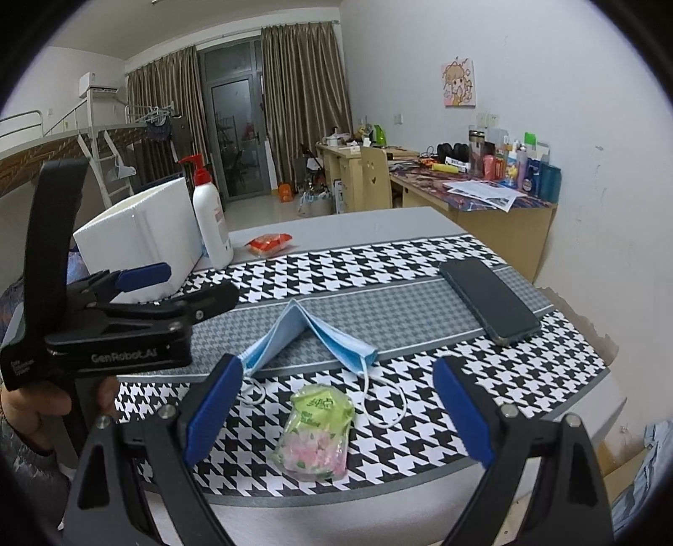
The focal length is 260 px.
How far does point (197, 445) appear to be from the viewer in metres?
0.062

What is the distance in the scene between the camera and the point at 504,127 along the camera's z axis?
844 mm

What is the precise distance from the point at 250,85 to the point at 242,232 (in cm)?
376.0

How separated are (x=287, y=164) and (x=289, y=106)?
89.2cm

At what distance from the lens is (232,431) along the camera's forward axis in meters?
0.183

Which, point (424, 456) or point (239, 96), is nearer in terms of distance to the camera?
point (424, 456)

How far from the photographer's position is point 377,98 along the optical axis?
7.030 feet

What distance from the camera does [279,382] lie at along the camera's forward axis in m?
0.227

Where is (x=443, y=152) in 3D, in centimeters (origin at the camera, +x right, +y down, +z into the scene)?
(53.4, -67.7, 109.3)

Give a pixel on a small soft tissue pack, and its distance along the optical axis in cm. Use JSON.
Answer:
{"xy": [315, 433], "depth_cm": 16.2}

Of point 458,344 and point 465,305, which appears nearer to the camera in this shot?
point 458,344

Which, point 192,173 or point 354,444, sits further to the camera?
point 192,173

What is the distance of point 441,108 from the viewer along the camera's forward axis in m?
1.260

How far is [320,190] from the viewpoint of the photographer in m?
2.505

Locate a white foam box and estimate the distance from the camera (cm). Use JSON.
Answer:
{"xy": [140, 235], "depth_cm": 28.0}

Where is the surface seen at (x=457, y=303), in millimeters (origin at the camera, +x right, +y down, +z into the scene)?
(150, 21, 299)

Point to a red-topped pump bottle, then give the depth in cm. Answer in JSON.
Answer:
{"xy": [210, 219], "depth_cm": 36.3}

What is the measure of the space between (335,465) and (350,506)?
0.035 meters

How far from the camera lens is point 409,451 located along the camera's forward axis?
163mm

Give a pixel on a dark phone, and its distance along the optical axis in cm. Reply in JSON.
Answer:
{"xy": [490, 300], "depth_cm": 27.6}

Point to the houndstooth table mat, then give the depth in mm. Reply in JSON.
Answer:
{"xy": [378, 261], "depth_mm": 395}

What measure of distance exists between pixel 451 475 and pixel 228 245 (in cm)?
44.4
